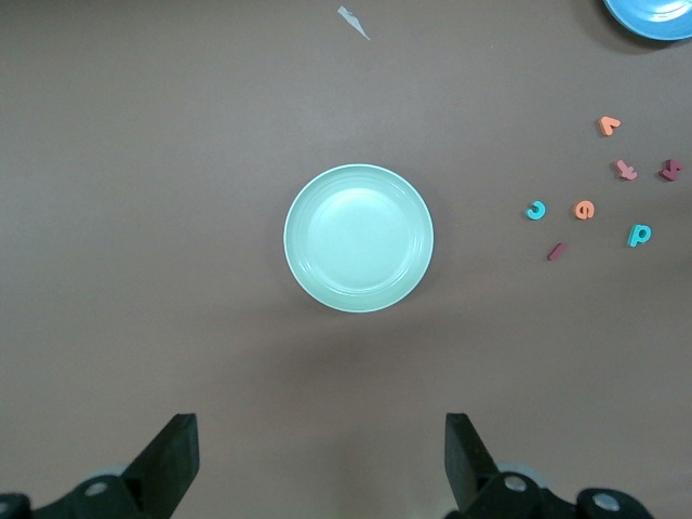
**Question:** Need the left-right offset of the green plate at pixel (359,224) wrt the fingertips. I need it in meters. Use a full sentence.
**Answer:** The TCP must translate sideways to align with the green plate at pixel (359,224), by 0.02 meters to the right.

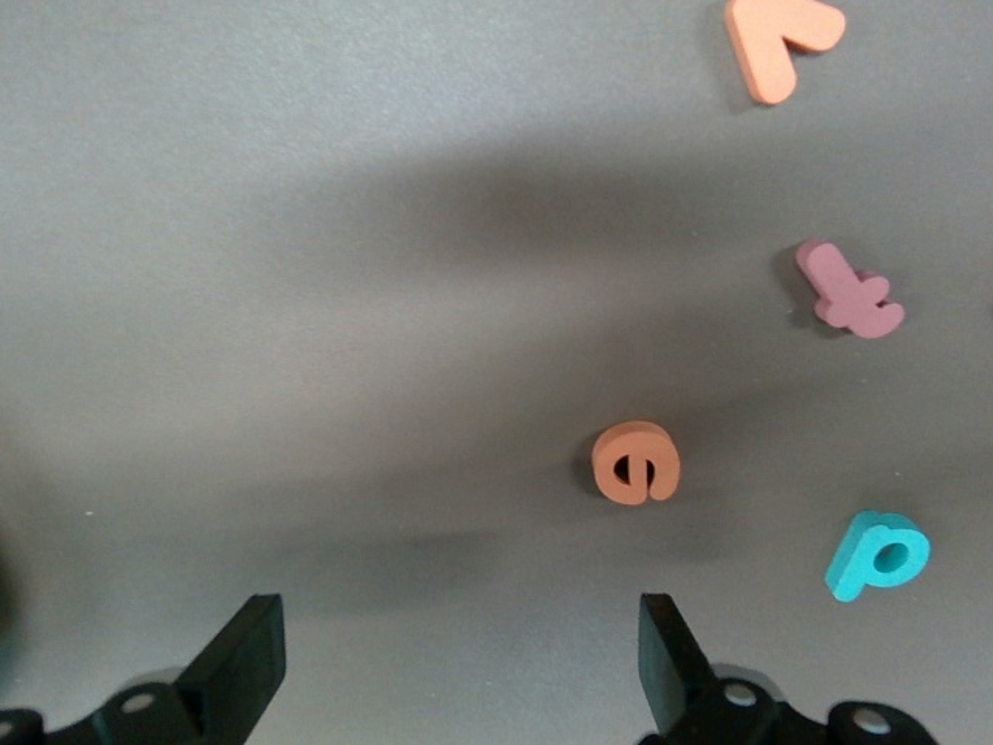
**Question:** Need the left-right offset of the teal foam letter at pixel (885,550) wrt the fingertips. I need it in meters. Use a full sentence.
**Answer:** The TCP must translate sideways to align with the teal foam letter at pixel (885,550), by 0.14 meters to the right.

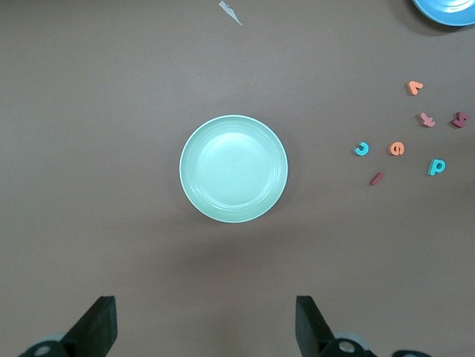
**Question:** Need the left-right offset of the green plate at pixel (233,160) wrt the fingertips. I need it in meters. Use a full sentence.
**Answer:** The TCP must translate sideways to align with the green plate at pixel (233,160), by 0.02 meters to the right.

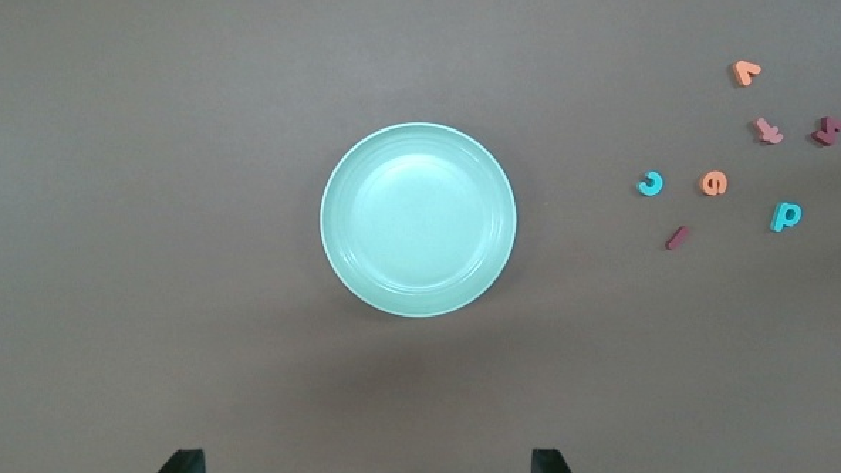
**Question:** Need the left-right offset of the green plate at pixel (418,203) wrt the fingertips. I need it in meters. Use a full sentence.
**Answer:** The TCP must translate sideways to align with the green plate at pixel (418,203), by 0.02 meters to the right.

